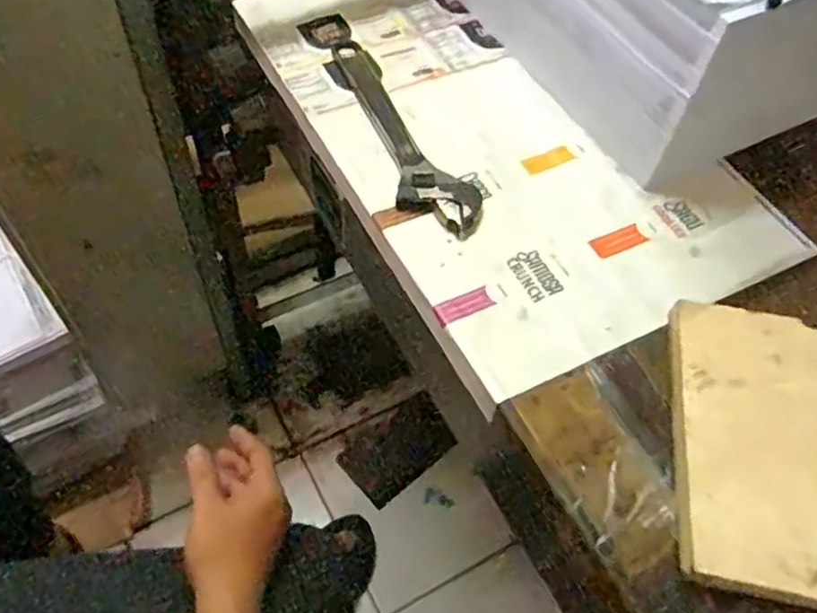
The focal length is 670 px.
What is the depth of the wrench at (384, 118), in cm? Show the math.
Opposite edges: (301, 23), (471, 236)
Physical size across the line of sight ~ 23.7 cm
Size in the image = sqrt((471 - 301)**2 + (236 - 23)**2) = 273 px
Distance = focal length * physical size / size in the image = 670 * 23.7 / 273 = 58.2 cm
